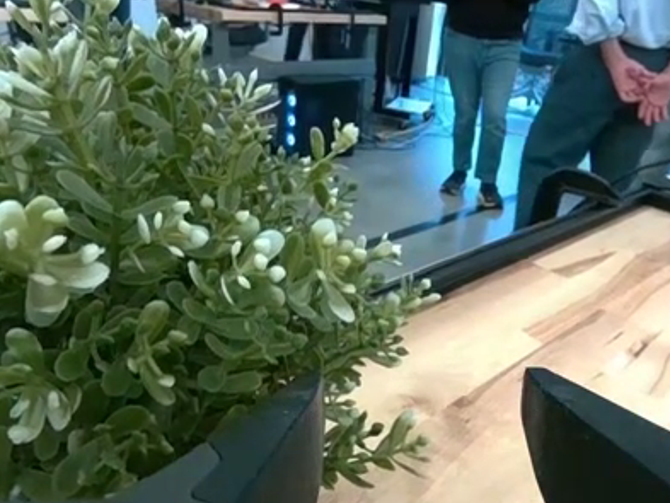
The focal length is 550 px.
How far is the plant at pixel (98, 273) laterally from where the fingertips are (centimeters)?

left by 5.2cm

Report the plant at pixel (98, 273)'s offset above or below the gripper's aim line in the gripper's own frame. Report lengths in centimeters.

up by 3.0cm

